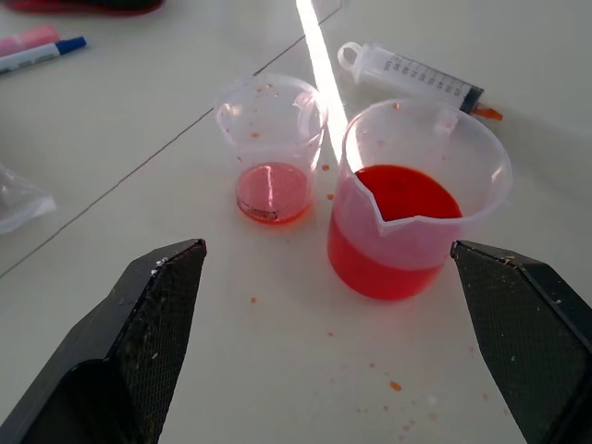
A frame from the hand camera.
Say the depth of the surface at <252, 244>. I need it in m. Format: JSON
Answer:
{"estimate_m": 0.297}
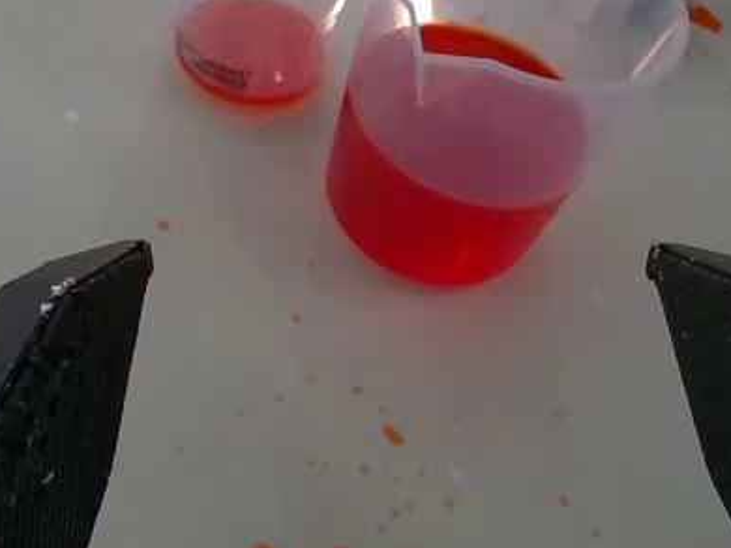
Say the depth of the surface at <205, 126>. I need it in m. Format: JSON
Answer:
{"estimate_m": 0.303}
